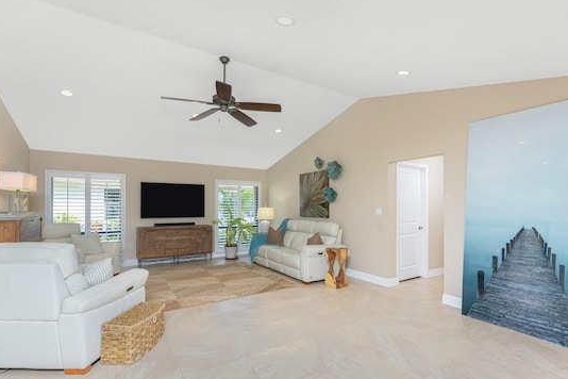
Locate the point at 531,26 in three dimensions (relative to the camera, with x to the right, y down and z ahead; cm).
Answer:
(177, -116, 219)

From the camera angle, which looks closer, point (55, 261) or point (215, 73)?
point (55, 261)

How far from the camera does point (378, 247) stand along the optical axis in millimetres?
4929

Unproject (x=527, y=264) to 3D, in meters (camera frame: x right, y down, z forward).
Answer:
(2.61, 0.81, 3.16)

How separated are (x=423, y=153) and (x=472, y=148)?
2.29 ft

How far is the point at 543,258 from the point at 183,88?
4.92 metres

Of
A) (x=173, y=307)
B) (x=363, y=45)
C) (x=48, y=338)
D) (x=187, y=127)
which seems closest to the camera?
(x=48, y=338)

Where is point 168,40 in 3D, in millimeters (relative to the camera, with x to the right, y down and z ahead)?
(-1294, -1656, 3441)

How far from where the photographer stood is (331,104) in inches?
214

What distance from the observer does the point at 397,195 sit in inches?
194

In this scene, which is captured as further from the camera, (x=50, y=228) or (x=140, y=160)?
(x=140, y=160)

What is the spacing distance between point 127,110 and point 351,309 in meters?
4.61

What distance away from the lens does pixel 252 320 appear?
3352 millimetres

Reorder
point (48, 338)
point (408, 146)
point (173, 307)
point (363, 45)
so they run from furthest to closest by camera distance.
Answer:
point (408, 146)
point (173, 307)
point (363, 45)
point (48, 338)

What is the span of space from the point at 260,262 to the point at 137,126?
11.7 ft

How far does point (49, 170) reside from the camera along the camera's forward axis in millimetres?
5756

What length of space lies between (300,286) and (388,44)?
11.8 ft

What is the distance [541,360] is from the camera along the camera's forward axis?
2.50 m

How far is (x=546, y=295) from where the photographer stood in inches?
118

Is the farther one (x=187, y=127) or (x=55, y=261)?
(x=187, y=127)

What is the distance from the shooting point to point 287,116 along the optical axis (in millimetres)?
5599

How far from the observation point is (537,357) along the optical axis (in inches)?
101

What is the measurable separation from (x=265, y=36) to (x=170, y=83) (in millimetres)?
2013
